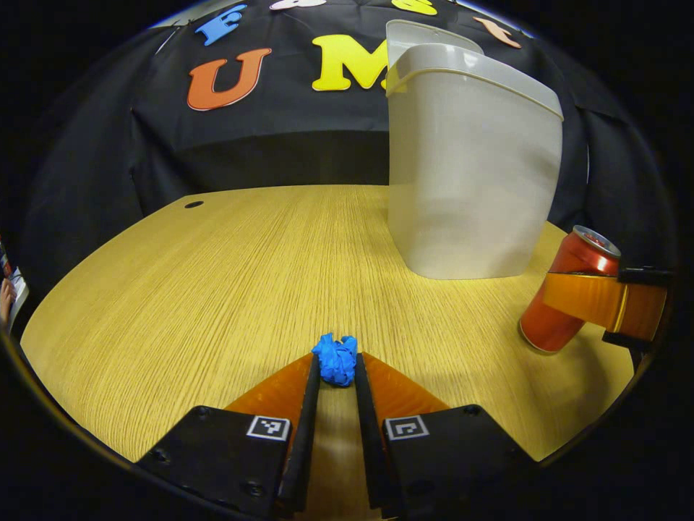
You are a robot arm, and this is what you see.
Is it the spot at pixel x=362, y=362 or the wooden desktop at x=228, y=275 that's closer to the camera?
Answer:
the spot at pixel x=362, y=362
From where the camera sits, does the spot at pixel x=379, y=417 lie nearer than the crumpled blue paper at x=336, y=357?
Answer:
yes
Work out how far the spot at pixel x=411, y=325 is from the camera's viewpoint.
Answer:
about 18 cm
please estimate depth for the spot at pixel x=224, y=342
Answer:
about 15 cm
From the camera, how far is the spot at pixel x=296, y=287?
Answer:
about 22 cm
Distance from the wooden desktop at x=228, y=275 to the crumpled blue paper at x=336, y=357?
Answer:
about 16 cm
